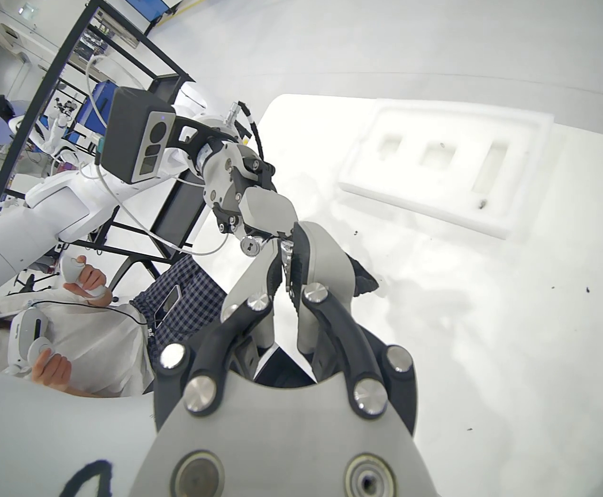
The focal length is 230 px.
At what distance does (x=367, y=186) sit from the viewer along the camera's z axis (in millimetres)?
447

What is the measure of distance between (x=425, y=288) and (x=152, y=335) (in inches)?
32.10

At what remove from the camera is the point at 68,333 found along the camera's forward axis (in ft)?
1.888

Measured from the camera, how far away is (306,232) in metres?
0.103

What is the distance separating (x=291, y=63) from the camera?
156.0 cm

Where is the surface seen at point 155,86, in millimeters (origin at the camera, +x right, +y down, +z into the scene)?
(-670, -739, 933)

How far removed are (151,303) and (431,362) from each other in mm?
888

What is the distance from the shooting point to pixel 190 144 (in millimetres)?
244

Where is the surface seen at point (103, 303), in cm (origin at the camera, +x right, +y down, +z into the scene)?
(-64.1, 18.1, 68.5)

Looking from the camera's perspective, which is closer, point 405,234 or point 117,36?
point 405,234

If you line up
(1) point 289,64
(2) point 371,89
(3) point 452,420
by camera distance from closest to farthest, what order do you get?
(3) point 452,420
(2) point 371,89
(1) point 289,64

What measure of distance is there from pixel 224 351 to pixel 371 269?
40.6 centimetres

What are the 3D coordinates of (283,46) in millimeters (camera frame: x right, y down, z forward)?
(-149, -1602, 1660)

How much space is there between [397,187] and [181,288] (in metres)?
0.756

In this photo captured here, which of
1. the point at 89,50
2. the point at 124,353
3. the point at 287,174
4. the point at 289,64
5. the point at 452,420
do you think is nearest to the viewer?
the point at 452,420

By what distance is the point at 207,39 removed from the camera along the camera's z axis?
95.29 inches

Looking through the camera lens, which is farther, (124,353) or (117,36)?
(117,36)

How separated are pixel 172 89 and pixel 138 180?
3.048ft

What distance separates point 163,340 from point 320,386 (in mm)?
821

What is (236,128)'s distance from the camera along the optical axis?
27.6 cm

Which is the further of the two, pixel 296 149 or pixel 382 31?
pixel 382 31

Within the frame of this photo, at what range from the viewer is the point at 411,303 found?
0.397 m

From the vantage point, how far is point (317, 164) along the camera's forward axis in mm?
558
